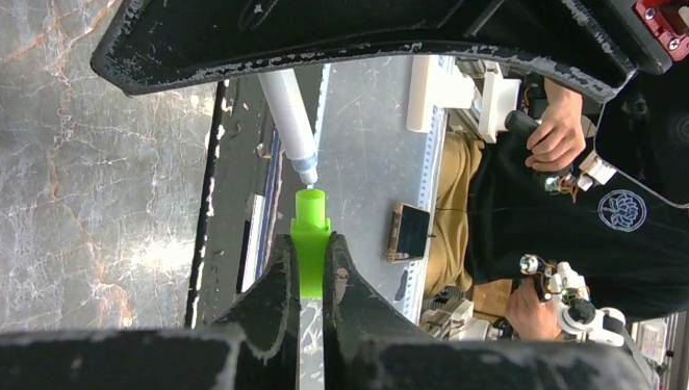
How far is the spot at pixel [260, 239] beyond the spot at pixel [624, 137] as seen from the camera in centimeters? Around 18.3 centimeters, I think.
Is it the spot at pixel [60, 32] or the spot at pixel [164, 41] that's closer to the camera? Going with the spot at pixel [164, 41].
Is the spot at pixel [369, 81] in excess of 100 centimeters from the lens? no
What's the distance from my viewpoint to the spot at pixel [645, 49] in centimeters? The spot at pixel [645, 49] sits about 9.5 centimeters away.
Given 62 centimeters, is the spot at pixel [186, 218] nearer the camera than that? yes
